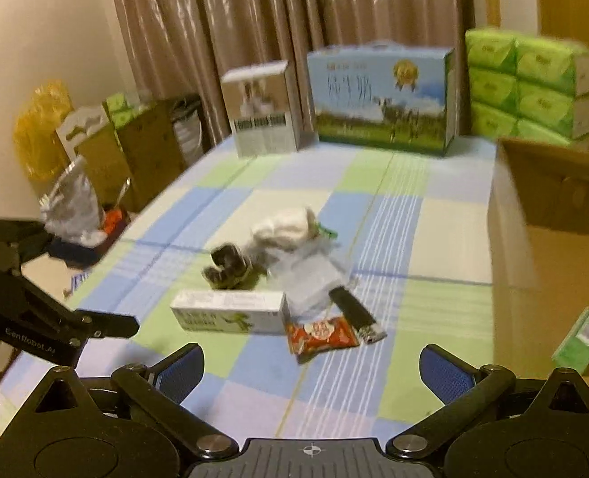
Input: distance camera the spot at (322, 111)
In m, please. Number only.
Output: 0.675
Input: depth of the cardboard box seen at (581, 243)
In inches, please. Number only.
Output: 13.7
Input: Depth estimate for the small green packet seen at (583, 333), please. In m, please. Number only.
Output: 0.197
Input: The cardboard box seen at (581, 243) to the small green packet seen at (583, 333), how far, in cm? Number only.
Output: 23.4
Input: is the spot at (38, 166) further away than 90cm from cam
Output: yes
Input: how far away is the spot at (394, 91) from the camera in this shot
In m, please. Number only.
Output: 0.562
